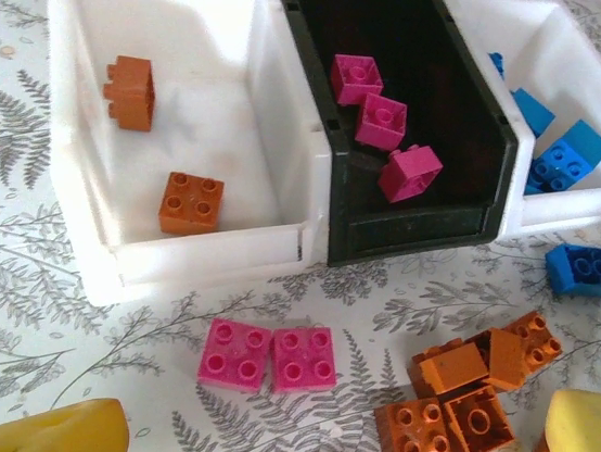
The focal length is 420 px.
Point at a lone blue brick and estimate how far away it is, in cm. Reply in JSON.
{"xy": [595, 271], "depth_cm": 30.2}
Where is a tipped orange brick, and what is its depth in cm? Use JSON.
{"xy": [130, 91], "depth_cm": 25.1}
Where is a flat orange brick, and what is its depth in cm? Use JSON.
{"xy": [191, 202], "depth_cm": 24.1}
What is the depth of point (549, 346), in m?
0.260
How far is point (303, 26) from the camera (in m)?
0.243
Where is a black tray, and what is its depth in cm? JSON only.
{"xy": [411, 228], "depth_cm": 25.2}
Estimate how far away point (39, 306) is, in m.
0.218
